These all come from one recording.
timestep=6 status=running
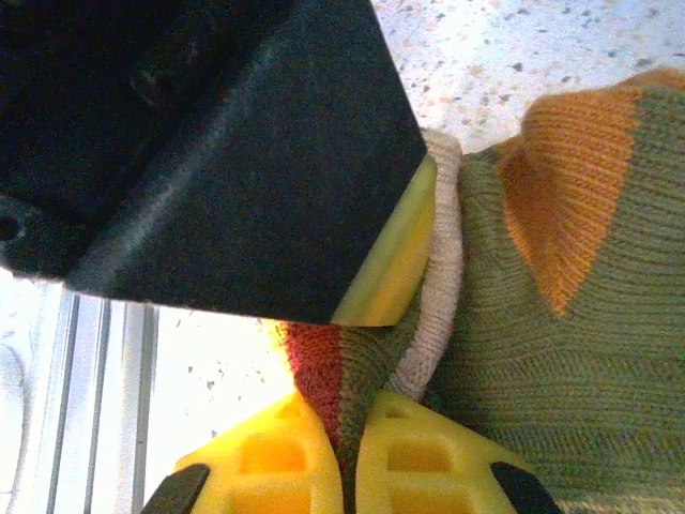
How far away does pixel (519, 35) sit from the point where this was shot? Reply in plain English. About 4.6 in.
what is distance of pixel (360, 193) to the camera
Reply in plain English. Close to 2.5 in.
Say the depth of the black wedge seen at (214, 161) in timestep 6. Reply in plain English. It's 1.8 in away.
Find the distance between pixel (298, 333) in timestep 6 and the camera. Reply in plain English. 3.2 in or so.
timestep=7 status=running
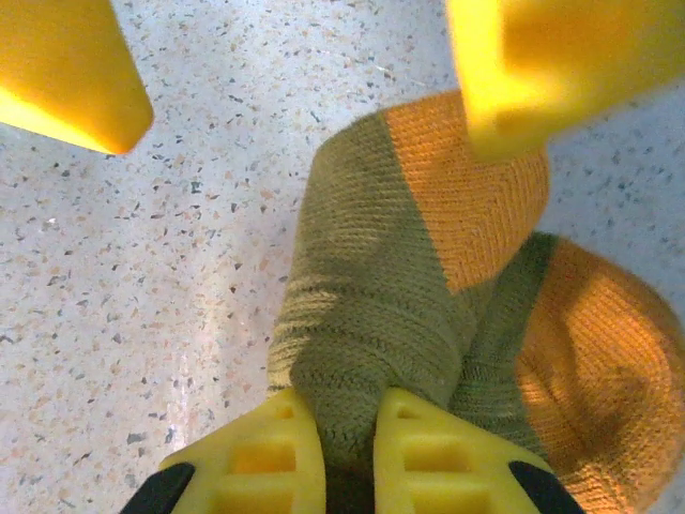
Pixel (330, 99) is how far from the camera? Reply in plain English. It's about 6.6 in away.
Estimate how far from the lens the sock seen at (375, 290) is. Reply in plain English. 3.4 in or so.
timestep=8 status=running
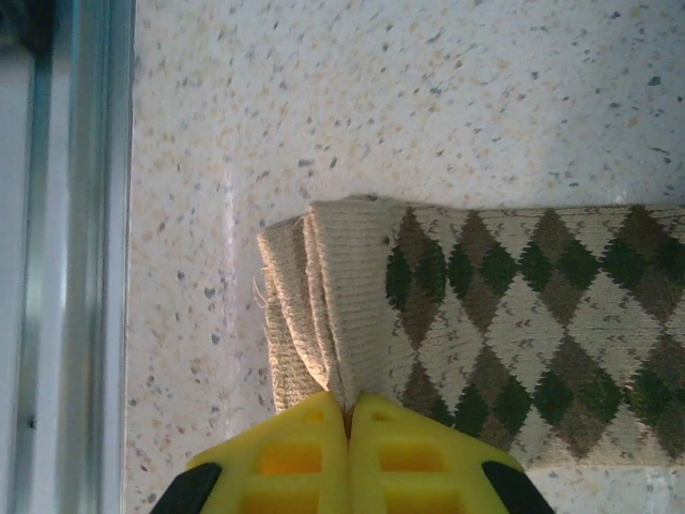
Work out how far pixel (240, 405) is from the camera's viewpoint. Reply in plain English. 5.7 in or so.
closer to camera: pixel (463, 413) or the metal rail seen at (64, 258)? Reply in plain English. Looks like pixel (463, 413).
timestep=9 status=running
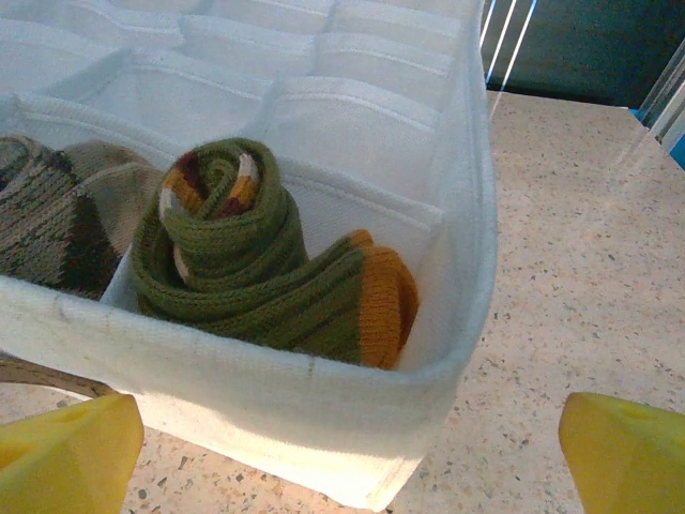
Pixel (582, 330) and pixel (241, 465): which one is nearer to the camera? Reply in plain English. Pixel (241, 465) sits closer.
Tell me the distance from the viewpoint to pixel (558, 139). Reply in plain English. Around 14.1 in.
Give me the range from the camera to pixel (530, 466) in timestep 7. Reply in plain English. Approximately 2.4 in.
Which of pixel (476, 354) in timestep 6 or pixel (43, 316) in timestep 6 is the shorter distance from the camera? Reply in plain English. Pixel (476, 354) in timestep 6.
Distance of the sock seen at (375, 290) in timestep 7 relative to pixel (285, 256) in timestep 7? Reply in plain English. The distance is about 2.5 in.
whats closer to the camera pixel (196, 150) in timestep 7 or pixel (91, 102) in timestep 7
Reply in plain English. Pixel (91, 102) in timestep 7 is closest.
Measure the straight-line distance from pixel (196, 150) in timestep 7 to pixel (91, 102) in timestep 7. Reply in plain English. 3.0 in
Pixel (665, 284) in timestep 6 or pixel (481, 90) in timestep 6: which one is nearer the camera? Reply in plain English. The closer one is pixel (665, 284) in timestep 6.
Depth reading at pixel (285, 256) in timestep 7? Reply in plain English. 5.6 in.
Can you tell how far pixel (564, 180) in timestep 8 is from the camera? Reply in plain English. The camera is 5.6 in from pixel (564, 180) in timestep 8.
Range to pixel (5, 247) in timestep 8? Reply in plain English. I'd say 6.4 in.
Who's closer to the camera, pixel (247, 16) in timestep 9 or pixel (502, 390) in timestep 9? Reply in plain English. Pixel (502, 390) in timestep 9 is closest.
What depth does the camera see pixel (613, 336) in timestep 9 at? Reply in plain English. Approximately 8.4 in.
